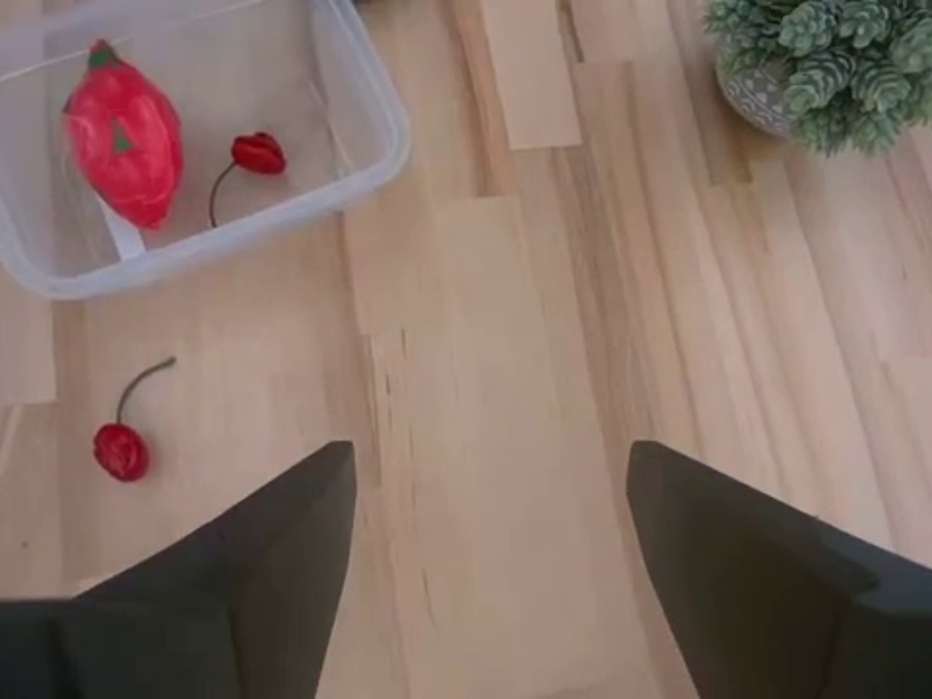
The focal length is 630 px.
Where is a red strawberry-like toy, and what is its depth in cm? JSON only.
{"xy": [121, 119], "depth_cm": 25.8}
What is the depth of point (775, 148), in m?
0.362
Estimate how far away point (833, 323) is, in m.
0.345
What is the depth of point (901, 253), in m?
0.360
